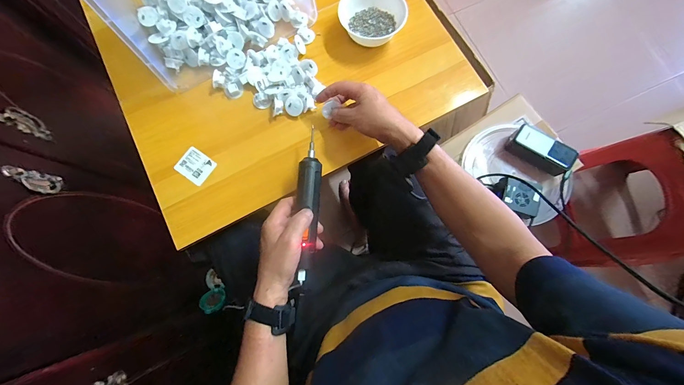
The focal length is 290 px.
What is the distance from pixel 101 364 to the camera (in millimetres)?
398

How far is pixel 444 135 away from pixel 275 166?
63.2 centimetres

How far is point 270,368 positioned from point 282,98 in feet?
1.337

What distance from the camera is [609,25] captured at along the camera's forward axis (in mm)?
1070

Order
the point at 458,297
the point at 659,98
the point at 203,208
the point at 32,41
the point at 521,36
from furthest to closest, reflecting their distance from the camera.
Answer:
the point at 521,36 → the point at 659,98 → the point at 32,41 → the point at 203,208 → the point at 458,297

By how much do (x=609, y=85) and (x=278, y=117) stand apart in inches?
55.51

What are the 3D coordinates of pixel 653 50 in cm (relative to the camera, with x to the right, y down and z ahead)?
(108.8, -49.6, 101.4)

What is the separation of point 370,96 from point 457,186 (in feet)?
0.581

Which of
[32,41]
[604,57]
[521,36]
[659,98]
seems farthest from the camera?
[521,36]

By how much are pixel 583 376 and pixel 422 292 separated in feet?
0.723

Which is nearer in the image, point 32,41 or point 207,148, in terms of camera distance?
point 207,148

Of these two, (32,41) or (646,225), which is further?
(646,225)

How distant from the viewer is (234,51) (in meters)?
0.513

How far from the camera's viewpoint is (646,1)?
4.252 ft

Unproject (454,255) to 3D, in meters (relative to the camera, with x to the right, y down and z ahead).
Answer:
(0.194, 0.110, 0.501)

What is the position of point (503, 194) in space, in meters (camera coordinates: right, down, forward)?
(0.339, 0.004, 0.610)

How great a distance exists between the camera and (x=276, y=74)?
50.8cm

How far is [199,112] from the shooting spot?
1.719 ft

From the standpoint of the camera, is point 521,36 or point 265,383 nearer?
point 265,383

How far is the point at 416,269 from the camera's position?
0.488 metres

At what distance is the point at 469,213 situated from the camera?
38.7 centimetres

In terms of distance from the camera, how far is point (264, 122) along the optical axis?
513 millimetres

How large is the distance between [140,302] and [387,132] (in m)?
0.569
